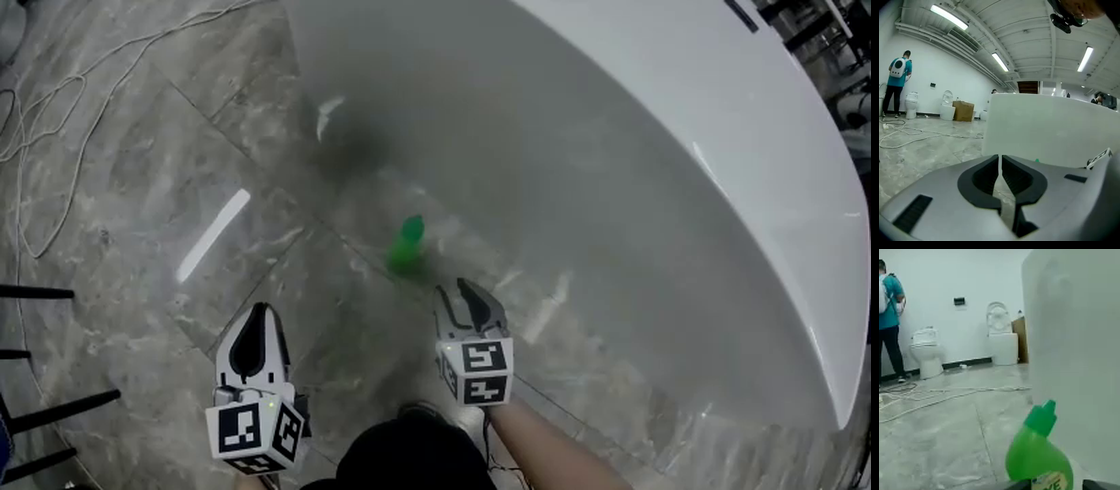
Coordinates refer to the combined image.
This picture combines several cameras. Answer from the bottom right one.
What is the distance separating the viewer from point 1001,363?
8.597 feet

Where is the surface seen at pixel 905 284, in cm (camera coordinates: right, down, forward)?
(-159.2, -138.8, 285.1)

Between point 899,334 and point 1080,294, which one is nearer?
point 1080,294

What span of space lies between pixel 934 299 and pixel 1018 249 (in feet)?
5.749

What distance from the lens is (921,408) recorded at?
3.532 ft

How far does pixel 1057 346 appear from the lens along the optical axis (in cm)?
39.9

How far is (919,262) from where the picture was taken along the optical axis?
9.343ft

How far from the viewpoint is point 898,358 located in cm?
243.2

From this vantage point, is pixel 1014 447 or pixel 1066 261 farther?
pixel 1066 261

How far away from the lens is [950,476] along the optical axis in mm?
421

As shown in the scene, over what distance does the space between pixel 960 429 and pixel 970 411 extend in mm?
196

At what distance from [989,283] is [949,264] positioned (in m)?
0.748

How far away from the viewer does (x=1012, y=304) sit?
3.218m

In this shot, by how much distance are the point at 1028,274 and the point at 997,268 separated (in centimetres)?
298.9

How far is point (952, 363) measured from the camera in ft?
10.265

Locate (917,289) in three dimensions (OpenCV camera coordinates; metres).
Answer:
(-1.392, -1.310, 2.896)

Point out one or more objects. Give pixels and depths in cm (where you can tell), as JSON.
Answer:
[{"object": "bottle", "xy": [1039, 458], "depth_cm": 16.0}, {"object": "person", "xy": [883, 329]}]

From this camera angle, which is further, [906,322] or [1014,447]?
[906,322]
